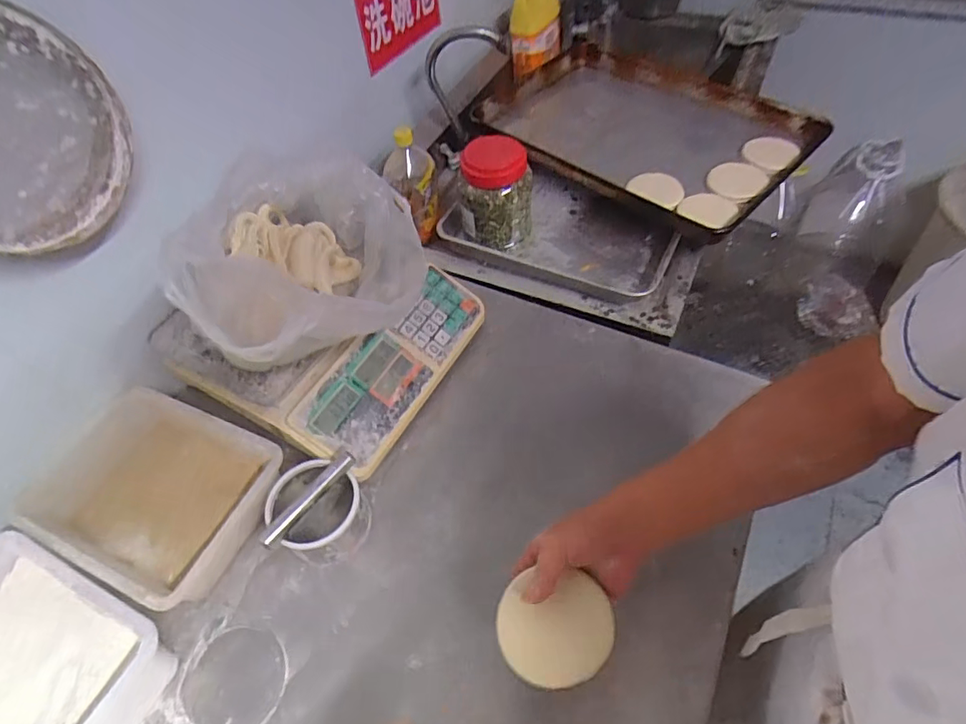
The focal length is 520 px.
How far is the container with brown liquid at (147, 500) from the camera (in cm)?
64.3
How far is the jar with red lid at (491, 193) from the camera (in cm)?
90.6
